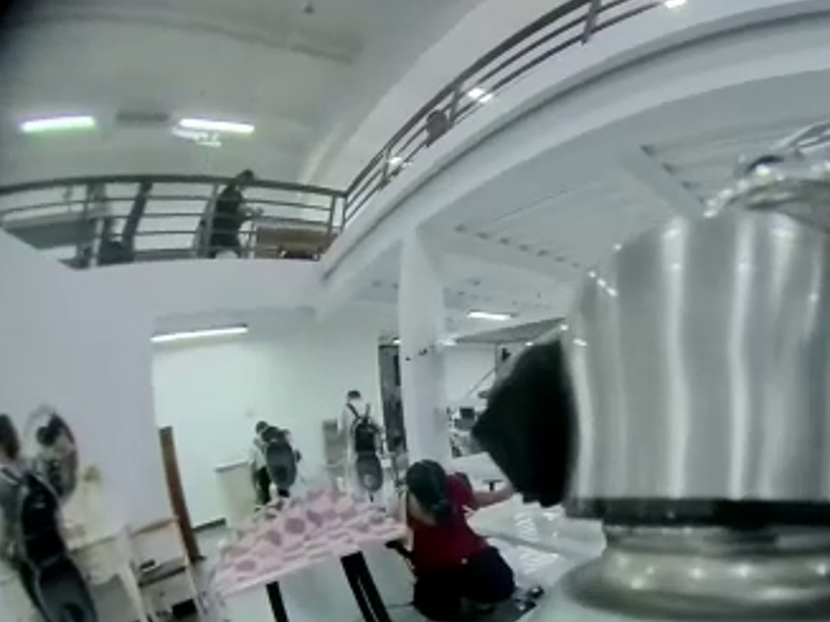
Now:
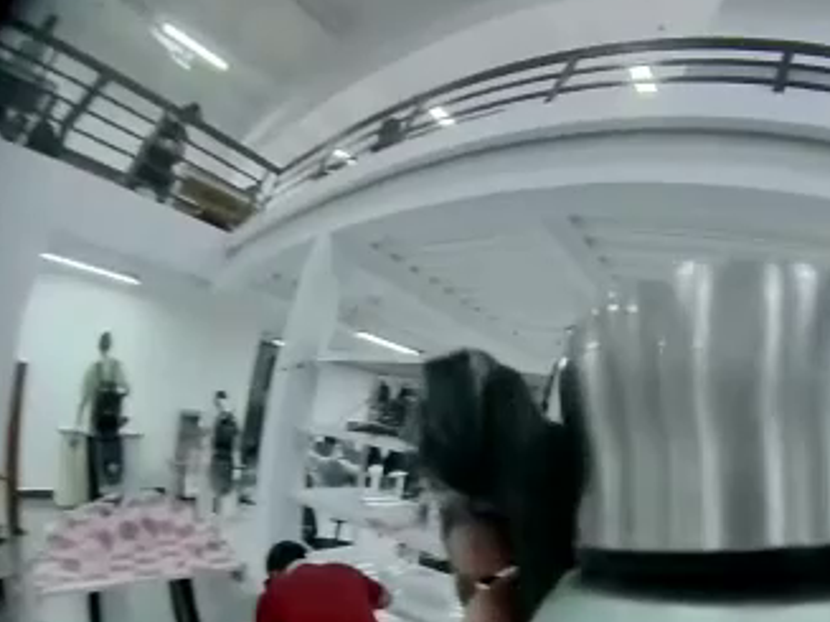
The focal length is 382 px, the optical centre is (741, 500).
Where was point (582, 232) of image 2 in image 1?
[658, 160]
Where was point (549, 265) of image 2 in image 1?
[629, 205]
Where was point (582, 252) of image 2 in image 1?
[659, 183]
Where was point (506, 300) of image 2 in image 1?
[596, 251]
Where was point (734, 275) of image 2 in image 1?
moved
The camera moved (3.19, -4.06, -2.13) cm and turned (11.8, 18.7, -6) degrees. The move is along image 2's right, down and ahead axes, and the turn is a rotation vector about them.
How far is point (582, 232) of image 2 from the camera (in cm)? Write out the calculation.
In image 1: (658, 160)
Lens distortion: too large to triangulate
Depth by eye ≈ 209.8 cm
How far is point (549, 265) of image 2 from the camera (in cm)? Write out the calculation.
In image 1: (629, 205)
Lens distortion: too large to triangulate
Depth by eye ≈ 251.7 cm
